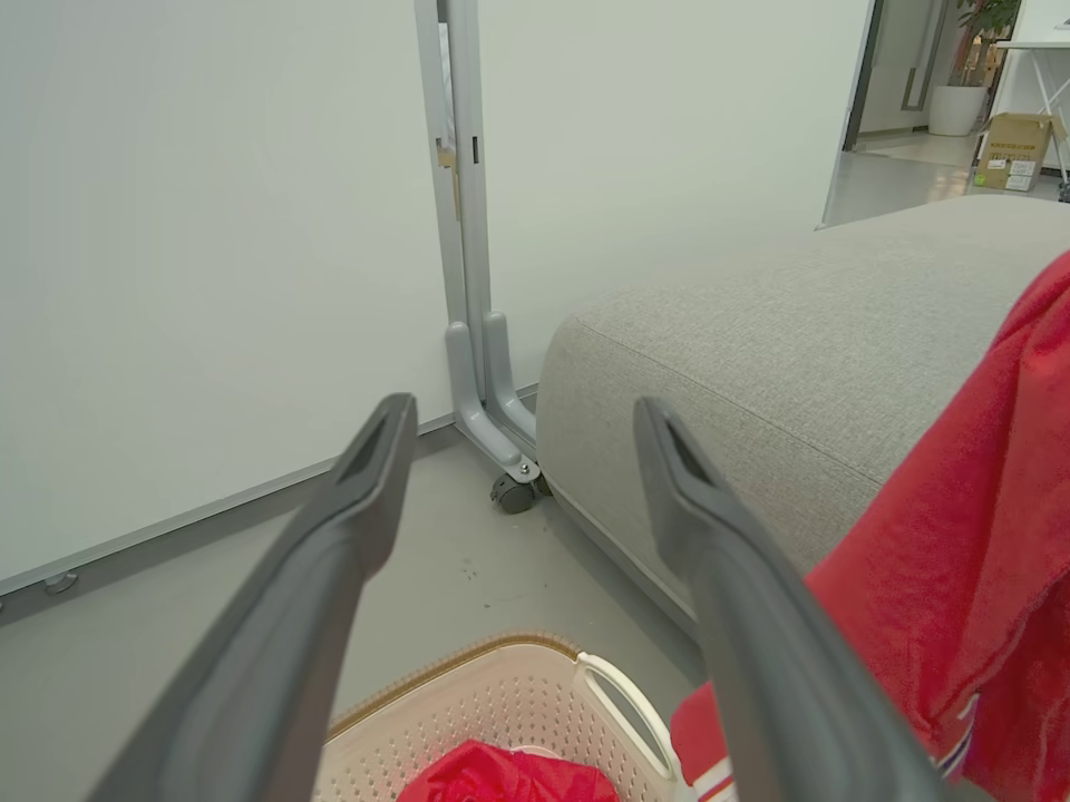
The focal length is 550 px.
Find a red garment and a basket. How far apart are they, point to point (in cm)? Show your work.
Red garment: pixel (482, 772), depth ≈ 45.0 cm
Basket: pixel (512, 694), depth ≈ 48.1 cm
Offset in the image plane ≈ 5.7 cm
Depth offset = 48.1 − 45.0 = 3.1 cm
Total distance = √(offset in the image plane² + depth offset²) = √(5.7² + 3.1²) = 6.5 cm
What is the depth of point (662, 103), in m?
0.889
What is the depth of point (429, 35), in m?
0.660
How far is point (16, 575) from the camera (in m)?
0.628
